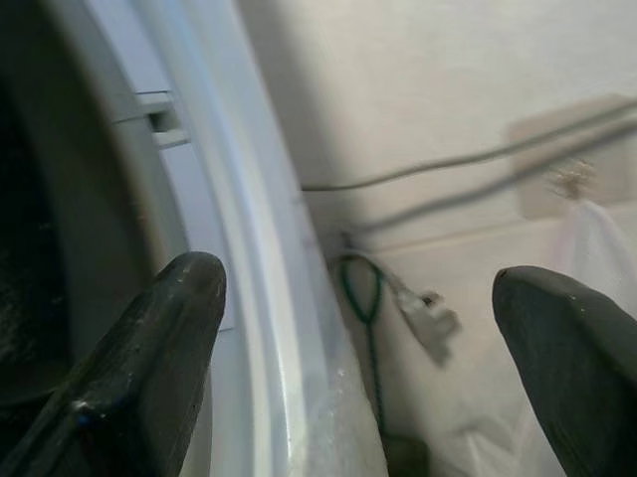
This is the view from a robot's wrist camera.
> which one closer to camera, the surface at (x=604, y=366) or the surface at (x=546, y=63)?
the surface at (x=604, y=366)
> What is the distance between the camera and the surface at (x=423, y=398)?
0.430 metres
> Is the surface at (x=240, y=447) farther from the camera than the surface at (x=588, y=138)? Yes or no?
no
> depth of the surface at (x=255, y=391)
0.189 metres
